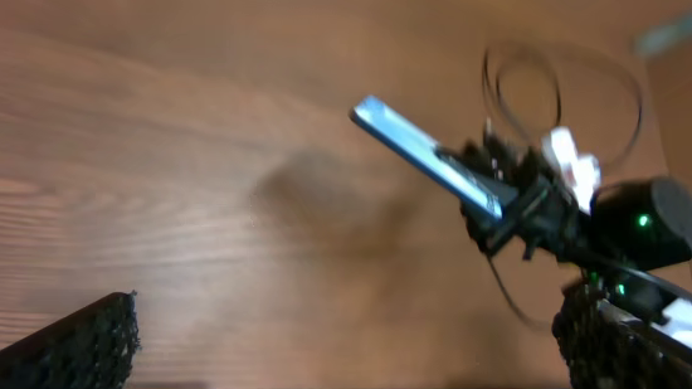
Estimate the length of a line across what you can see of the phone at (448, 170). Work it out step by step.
Physical size ≈ 16.0 cm
Endpoints: (359, 105), (501, 209)
Size in the image = √((501 − 359)² + (209 − 105)²) = 176 px
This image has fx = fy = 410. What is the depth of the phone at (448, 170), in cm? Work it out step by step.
Depth = focal length × physical size ÷ size in the image = 410 × 16.0 ÷ 176 = 37.3 cm
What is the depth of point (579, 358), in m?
0.085
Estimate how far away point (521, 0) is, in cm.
87.0
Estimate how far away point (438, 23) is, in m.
0.734
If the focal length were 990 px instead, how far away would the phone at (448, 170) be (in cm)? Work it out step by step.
Depth = focal length × physical size ÷ size in the image = 990 × 16.0 ÷ 176 = 90.0 cm
